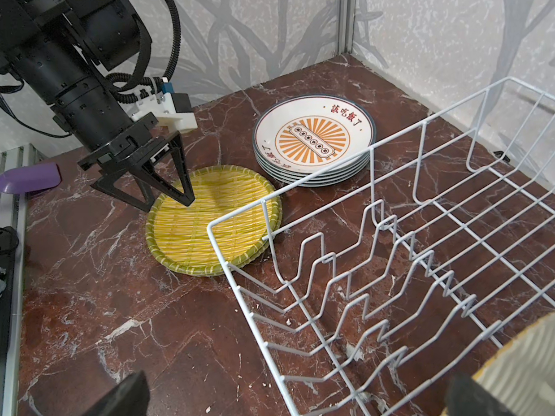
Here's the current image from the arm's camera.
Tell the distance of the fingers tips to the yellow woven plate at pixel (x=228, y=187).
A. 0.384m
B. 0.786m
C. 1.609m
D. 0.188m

A

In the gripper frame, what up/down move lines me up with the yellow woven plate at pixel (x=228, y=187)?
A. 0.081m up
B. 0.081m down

B

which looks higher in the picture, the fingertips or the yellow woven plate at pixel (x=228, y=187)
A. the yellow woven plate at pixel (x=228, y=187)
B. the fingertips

A

